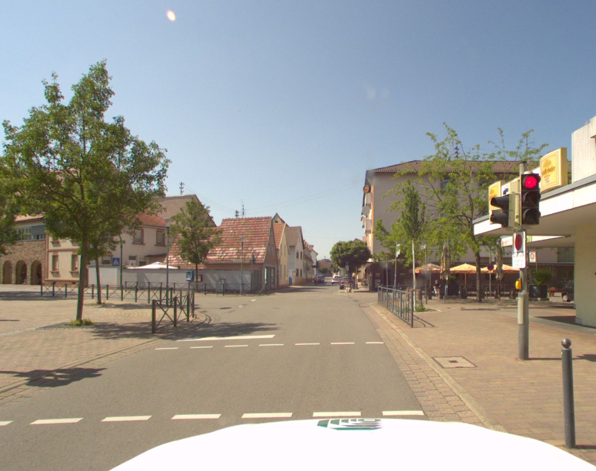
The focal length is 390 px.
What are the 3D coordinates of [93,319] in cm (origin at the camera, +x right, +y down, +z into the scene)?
(-740, 309, 1517)

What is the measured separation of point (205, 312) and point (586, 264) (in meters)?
15.9

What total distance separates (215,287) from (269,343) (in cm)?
2762

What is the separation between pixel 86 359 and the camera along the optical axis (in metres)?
7.67

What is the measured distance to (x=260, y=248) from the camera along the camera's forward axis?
39.6 m

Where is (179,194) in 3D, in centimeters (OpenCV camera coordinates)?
(-1458, -487, 5229)

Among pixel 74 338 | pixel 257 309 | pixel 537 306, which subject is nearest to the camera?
pixel 74 338

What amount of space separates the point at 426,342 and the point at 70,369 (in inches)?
258

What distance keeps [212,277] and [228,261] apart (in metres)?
4.27

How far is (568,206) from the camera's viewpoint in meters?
7.35

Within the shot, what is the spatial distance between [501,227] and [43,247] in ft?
169

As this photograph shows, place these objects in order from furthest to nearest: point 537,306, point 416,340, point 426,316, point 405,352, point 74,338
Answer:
1. point 537,306
2. point 426,316
3. point 74,338
4. point 416,340
5. point 405,352

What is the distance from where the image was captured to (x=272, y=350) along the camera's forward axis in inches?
302

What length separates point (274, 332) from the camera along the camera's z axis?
410 inches

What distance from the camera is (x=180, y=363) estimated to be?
6985mm

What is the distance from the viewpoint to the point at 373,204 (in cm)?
4121

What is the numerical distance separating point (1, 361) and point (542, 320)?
1281 cm

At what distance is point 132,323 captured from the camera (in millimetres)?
13481

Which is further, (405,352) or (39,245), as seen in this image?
(39,245)

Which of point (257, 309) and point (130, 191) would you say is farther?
point (257, 309)

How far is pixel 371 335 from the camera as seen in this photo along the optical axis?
907 centimetres

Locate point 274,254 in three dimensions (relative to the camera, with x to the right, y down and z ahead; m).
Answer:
(-2.35, 2.18, 43.39)

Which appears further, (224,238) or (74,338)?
(224,238)
